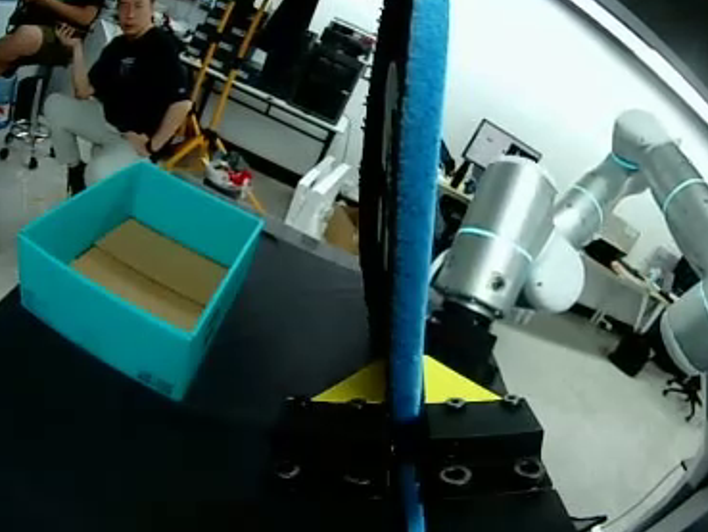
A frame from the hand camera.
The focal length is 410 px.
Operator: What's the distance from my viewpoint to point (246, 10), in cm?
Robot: 200.9
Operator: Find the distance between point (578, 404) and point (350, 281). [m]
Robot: 2.287
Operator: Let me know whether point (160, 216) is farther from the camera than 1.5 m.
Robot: nope
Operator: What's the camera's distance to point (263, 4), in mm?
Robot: 1934
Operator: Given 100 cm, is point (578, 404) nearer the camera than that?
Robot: nope
